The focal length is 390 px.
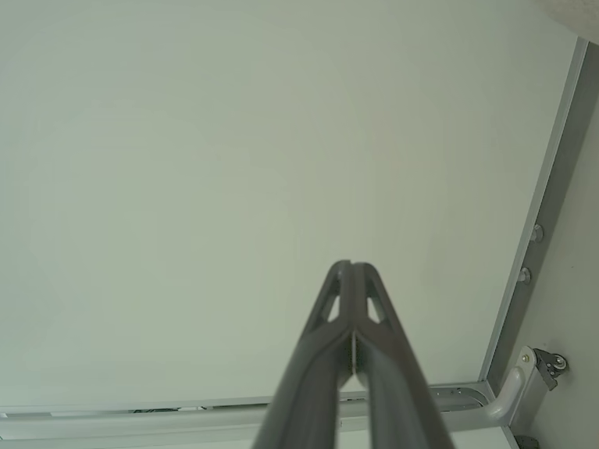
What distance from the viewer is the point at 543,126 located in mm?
608

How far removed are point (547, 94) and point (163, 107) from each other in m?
0.603

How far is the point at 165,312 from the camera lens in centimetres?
76.2

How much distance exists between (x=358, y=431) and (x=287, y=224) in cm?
46.5

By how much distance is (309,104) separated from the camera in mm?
606

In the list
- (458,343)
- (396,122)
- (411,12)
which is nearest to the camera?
(411,12)

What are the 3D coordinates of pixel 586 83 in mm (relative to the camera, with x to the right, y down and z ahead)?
(484, -241, 600)

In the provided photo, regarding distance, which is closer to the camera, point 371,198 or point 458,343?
point 371,198

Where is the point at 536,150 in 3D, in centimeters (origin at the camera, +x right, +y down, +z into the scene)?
(41.0, -13.0, 62.7)

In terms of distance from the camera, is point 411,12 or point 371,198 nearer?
point 411,12

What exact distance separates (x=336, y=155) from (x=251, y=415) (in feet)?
1.946

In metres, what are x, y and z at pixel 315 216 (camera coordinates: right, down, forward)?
(0.031, -0.013, 0.690)

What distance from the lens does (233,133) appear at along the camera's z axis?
0.620m

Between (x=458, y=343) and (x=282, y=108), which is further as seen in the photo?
(x=458, y=343)

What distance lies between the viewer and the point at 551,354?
0.672 metres

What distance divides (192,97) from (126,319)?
1.463 ft

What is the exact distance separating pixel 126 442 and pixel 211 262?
1.388ft

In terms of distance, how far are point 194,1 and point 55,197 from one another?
1.232ft

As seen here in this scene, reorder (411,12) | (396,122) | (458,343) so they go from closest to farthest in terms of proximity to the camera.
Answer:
(411,12)
(396,122)
(458,343)

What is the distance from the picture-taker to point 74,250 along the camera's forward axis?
0.694 m

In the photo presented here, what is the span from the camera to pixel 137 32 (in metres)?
0.549

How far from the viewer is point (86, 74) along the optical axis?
1.872 ft

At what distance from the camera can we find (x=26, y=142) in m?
0.609
